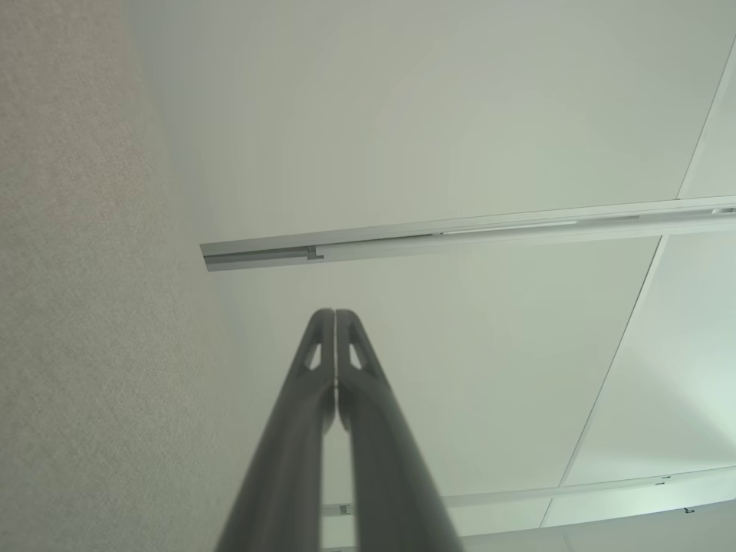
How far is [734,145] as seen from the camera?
0.772 m

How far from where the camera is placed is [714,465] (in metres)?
1.366

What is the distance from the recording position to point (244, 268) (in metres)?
0.795

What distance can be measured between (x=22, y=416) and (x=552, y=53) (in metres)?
0.819

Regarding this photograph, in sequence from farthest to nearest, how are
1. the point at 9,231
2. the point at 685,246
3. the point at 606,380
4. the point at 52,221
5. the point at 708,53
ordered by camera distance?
the point at 606,380 > the point at 685,246 > the point at 708,53 > the point at 52,221 > the point at 9,231

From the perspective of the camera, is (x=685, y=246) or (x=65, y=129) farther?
(x=685, y=246)

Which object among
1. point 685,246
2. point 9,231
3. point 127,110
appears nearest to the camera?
point 9,231

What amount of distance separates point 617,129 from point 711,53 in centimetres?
19.2

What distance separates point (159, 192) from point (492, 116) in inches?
23.37

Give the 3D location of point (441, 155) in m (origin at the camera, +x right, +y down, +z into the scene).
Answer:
(0.136, -0.226, 0.727)

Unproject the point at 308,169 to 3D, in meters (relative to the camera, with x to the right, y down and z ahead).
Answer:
(-0.112, -0.200, 0.707)

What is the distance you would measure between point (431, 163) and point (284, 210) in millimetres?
297

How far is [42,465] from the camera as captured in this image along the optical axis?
0.526ft

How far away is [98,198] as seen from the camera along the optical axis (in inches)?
9.17

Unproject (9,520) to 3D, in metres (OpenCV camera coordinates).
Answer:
(-0.155, 0.106, 0.140)

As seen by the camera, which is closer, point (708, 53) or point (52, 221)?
point (52, 221)

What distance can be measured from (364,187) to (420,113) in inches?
6.41

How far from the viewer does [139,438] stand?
0.237 metres

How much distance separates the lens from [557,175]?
2.532ft

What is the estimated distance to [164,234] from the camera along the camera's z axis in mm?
327

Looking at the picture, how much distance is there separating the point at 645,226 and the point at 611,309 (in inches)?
8.84

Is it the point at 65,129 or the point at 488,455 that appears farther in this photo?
the point at 488,455

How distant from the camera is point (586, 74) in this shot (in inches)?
26.94
